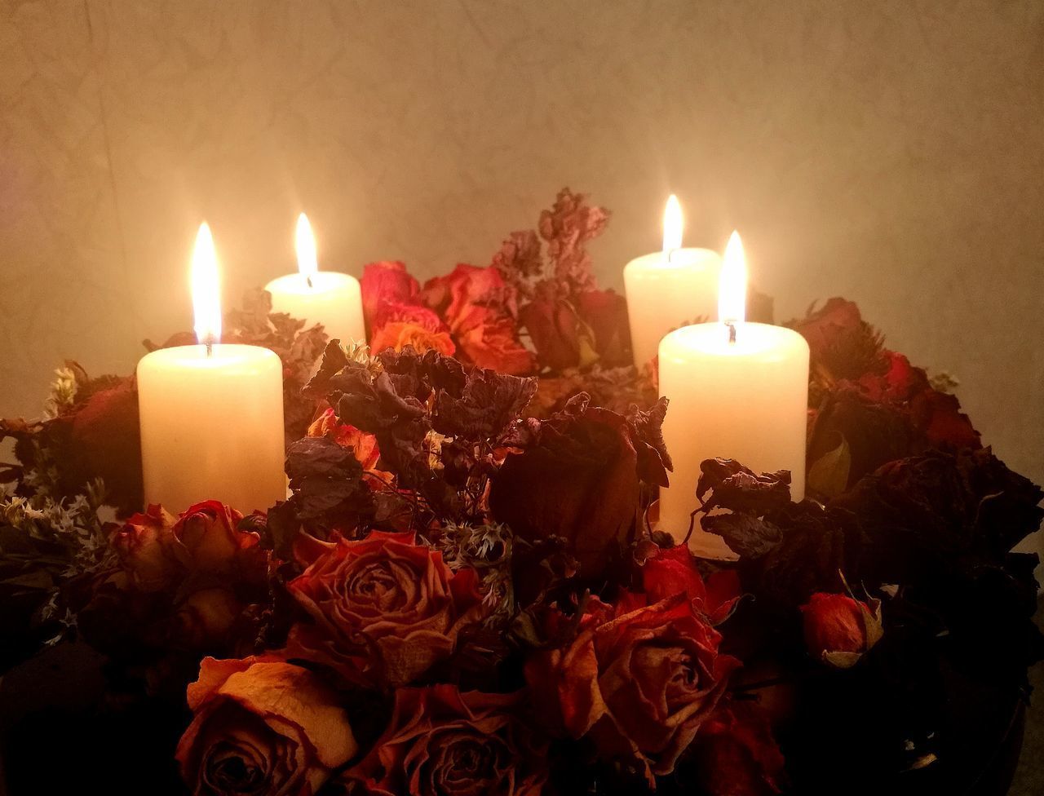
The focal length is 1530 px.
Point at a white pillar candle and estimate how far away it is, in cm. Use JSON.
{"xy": [732, 402], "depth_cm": 51.9}
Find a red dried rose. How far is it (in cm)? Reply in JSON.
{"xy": [636, 683], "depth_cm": 41.2}
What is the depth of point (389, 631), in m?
0.411
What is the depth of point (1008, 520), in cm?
47.2
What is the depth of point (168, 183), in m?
0.707
